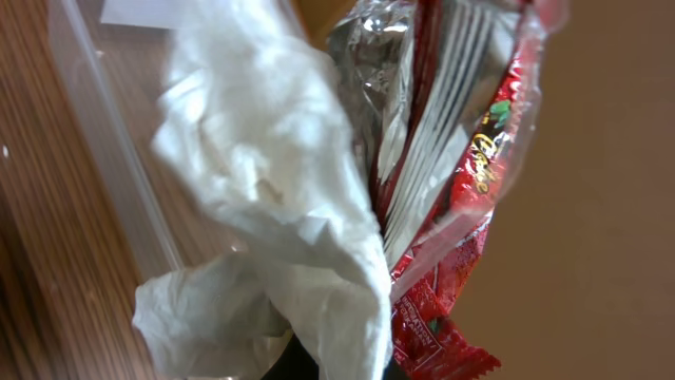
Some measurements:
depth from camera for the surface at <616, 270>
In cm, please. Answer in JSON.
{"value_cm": 32.3}
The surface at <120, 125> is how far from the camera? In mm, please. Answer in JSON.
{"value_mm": 270}
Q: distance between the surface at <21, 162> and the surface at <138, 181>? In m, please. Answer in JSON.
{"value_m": 0.071}
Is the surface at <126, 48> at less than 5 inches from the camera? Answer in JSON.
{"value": false}
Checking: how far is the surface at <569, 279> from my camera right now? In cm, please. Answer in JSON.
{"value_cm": 35.1}
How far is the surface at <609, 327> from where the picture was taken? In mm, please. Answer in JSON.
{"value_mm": 337}
